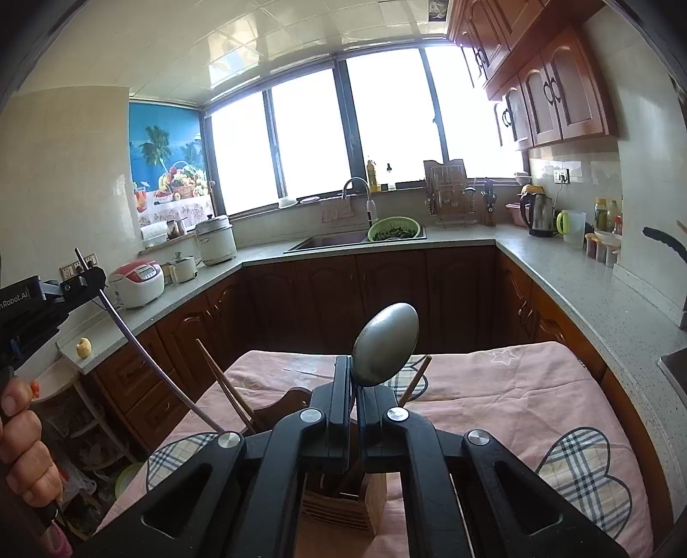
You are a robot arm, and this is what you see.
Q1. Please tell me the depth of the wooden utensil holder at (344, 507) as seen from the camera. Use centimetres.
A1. It's about 16.6 cm away.

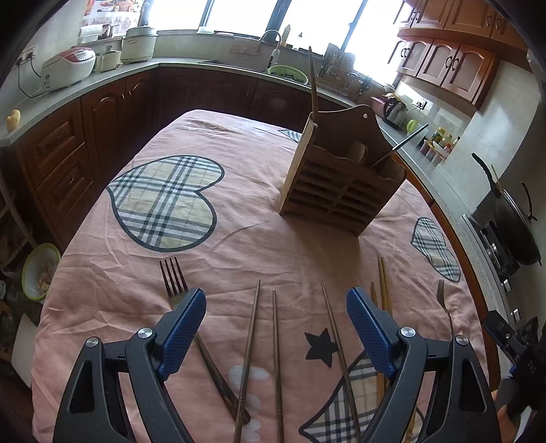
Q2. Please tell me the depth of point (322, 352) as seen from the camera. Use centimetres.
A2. It's about 20.3 cm away.

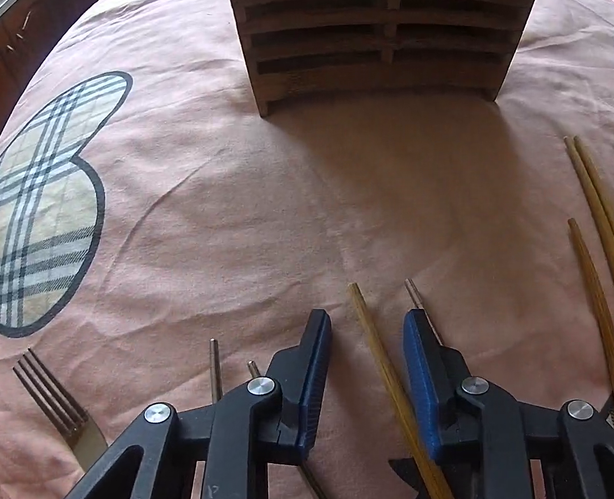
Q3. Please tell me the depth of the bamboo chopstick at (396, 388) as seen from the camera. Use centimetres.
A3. It's about 12.0 cm away.

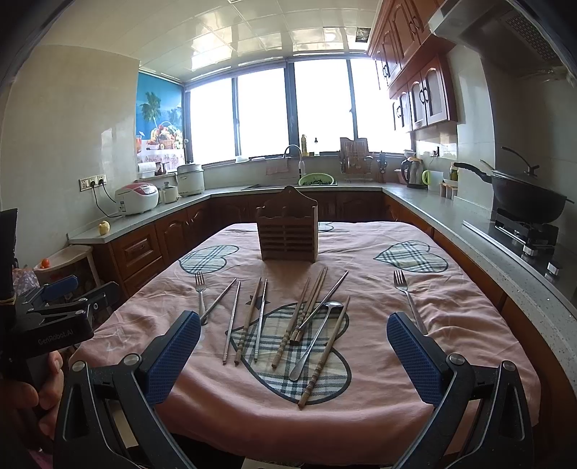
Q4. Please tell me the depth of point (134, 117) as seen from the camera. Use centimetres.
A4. It's about 130.0 cm away.

